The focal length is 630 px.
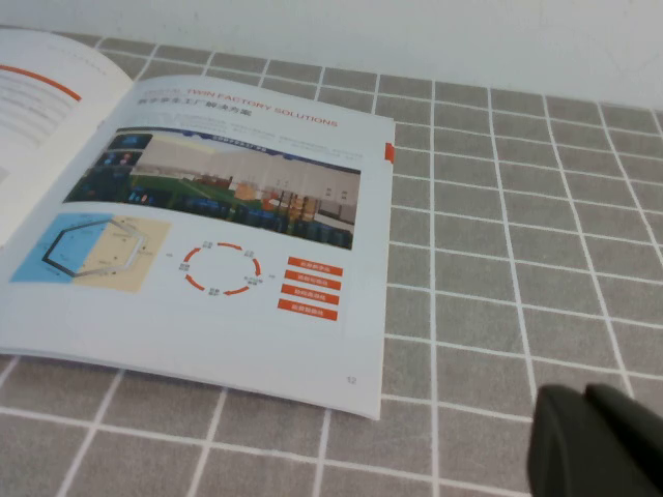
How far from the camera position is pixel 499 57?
0.559 metres

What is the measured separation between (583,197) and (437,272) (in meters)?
0.154

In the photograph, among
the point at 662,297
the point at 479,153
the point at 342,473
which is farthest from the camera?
the point at 479,153

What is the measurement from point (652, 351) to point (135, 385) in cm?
27.2

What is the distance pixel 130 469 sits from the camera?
26.0 centimetres

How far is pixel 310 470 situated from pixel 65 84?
14.54 inches

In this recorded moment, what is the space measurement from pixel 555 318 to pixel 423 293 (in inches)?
2.98

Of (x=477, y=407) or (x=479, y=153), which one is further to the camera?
(x=479, y=153)

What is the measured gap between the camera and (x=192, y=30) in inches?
22.33

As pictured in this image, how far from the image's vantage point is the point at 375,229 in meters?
0.400

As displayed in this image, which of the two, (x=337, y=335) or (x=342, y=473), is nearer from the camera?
(x=342, y=473)

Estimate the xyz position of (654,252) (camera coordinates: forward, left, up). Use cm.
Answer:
(41.7, -21.4, 0.7)

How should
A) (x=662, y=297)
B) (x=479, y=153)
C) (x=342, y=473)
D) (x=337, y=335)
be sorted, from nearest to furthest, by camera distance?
1. (x=342, y=473)
2. (x=337, y=335)
3. (x=662, y=297)
4. (x=479, y=153)

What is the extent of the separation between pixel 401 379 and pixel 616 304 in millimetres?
150

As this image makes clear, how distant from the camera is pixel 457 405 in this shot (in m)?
0.304

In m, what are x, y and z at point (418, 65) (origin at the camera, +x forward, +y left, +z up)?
(0.570, -0.080, 0.178)

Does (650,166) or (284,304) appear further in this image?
(650,166)

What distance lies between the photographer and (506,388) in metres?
0.315

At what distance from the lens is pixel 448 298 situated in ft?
1.181

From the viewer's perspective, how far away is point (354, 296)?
35.1cm

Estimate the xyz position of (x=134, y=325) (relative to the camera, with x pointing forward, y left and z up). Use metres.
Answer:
(0.315, 0.097, -0.032)

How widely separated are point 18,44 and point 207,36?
0.514 feet

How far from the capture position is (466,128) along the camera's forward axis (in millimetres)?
518
